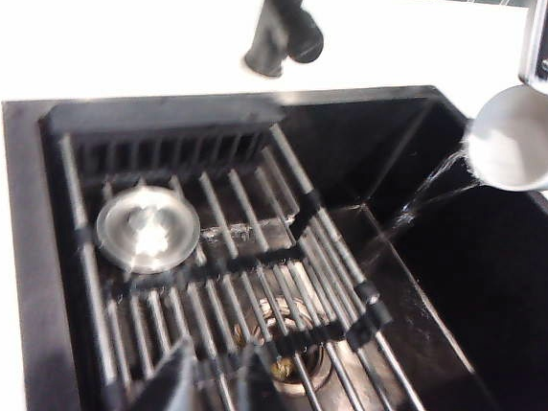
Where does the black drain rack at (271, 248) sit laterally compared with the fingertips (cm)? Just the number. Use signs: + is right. 1.6
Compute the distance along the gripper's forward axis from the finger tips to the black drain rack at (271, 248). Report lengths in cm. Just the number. 26.8
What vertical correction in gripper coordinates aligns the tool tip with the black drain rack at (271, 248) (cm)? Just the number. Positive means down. 17.7
